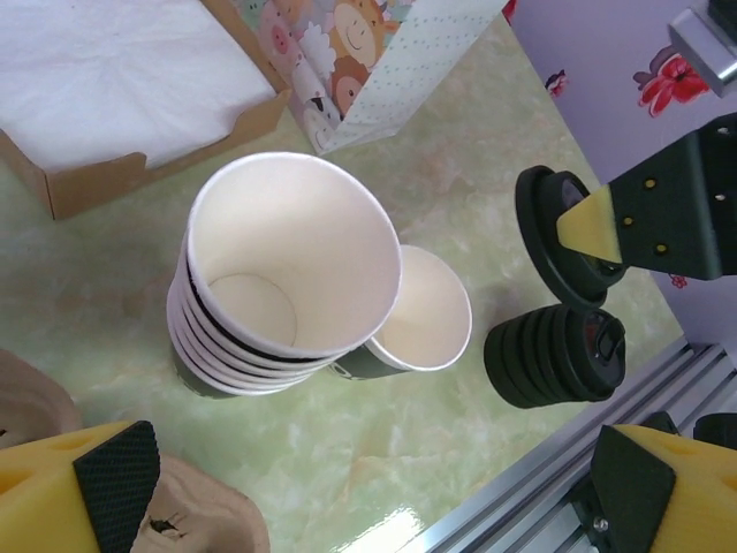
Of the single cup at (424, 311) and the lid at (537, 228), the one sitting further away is the single cup.
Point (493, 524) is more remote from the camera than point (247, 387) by 17.2 centimetres.
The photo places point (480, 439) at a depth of 41.5 centimetres.
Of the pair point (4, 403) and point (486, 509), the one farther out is point (486, 509).
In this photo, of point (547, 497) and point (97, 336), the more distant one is point (547, 497).
